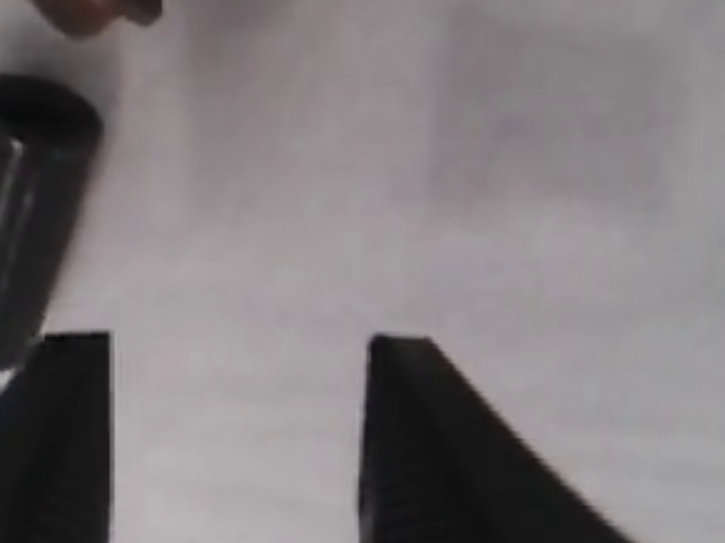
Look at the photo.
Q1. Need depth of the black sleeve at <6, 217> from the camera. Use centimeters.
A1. Approx. 14.7 cm.

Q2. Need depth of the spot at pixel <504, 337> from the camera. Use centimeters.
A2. Approx. 16.7 cm.

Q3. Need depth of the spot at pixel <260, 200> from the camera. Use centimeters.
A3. Approx. 16.2 cm.

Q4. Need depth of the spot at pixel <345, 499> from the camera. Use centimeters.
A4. Approx. 18.2 cm.

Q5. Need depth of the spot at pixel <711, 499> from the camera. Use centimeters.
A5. Approx. 17.4 cm.

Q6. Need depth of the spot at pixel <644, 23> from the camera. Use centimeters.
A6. Approx. 14.7 cm.

